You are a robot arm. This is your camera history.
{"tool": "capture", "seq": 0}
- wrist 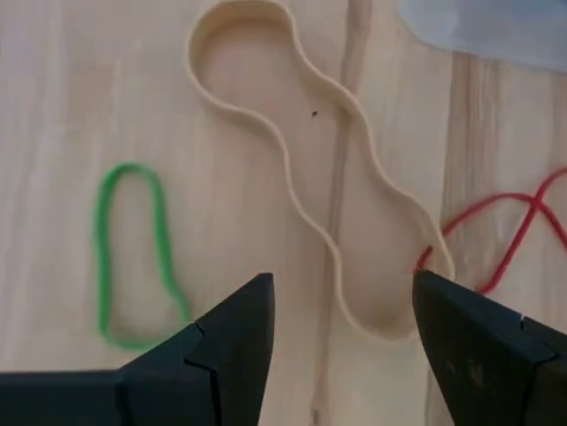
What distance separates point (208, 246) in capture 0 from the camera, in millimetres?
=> Approximately 158 mm.
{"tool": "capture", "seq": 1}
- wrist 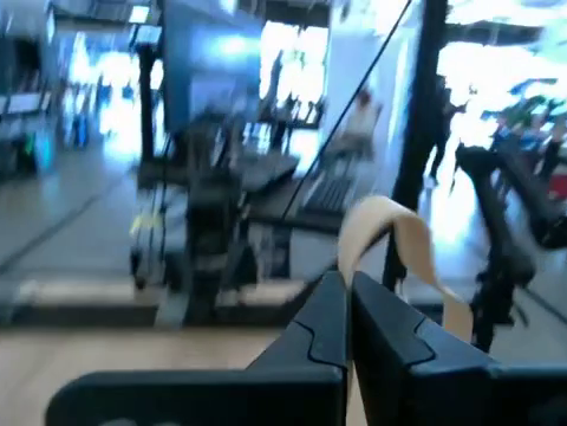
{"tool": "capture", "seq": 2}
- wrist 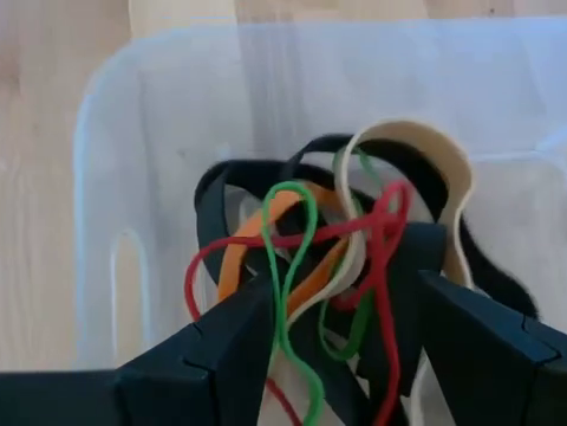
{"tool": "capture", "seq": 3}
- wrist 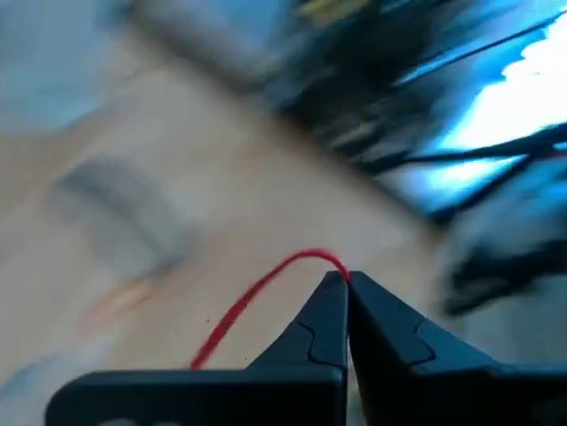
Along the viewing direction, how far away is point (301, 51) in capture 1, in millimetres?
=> Somewhere near 3473 mm.
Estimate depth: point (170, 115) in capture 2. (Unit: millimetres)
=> It's about 170 mm away.
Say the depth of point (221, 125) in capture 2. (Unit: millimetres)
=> It's about 171 mm away.
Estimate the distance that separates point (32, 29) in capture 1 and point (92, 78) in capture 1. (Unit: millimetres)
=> Close to 715 mm.
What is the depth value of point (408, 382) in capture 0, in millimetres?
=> Close to 155 mm.
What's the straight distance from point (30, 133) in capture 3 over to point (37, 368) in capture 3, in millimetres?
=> About 253 mm.
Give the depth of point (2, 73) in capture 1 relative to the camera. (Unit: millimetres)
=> It's roughly 4057 mm from the lens.
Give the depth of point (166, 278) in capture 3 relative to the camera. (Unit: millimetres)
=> Estimated at 405 mm.
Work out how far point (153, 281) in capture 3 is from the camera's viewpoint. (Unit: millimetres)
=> Maybe 395 mm.
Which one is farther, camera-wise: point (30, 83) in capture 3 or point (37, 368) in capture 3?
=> Farther: point (30, 83) in capture 3
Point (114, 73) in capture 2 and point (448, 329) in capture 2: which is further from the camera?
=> Looks like point (114, 73) in capture 2.
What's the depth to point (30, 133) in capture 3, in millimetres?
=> 426 mm or so.
